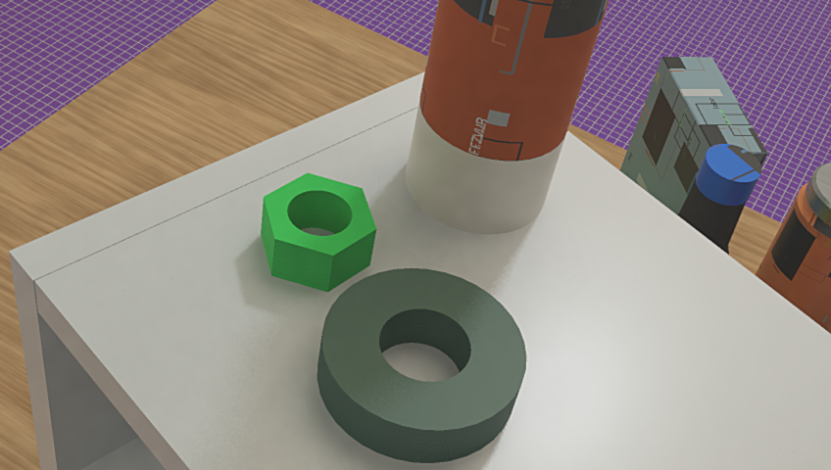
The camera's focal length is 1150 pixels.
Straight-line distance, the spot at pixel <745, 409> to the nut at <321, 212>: 6.9 inches.
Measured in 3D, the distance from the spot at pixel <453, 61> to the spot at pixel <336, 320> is 4.1 inches.
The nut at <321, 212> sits 17.5 inches from the camera.
